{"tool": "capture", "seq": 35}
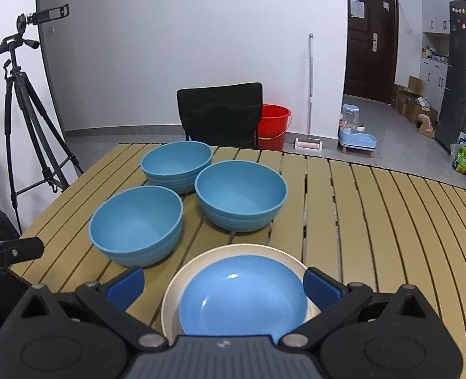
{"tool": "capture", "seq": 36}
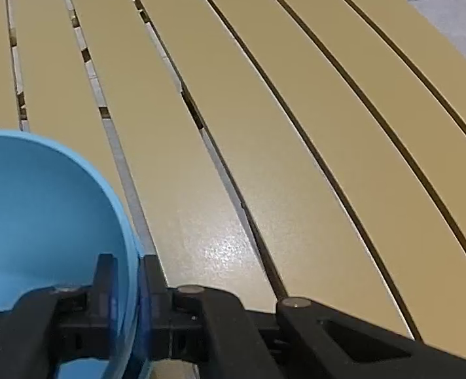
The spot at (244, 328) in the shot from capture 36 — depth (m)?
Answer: 0.09m
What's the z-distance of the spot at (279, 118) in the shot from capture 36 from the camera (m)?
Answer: 0.32m
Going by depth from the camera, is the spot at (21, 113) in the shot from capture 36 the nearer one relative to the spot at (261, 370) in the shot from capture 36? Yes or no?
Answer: No
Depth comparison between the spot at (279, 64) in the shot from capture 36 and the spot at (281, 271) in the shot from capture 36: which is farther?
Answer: The spot at (279, 64) in the shot from capture 36
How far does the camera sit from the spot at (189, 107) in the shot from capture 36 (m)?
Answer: 0.34m
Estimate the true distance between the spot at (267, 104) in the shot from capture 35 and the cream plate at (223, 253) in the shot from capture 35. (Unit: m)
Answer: 1.56m
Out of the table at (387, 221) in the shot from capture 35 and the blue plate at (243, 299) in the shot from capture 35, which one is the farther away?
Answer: The table
